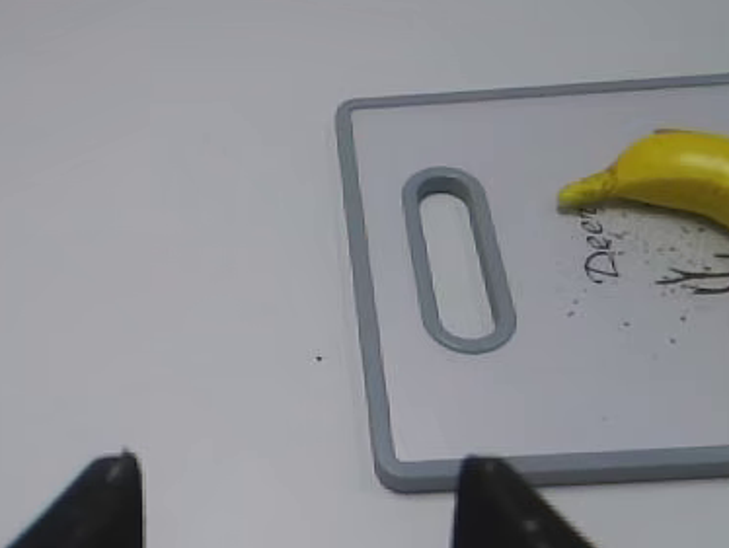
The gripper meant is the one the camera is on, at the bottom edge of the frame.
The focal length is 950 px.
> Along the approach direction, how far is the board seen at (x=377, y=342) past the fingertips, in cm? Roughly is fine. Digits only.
27
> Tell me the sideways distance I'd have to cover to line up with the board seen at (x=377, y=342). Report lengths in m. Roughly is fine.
right by 0.04
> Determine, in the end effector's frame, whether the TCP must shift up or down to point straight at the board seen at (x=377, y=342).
down
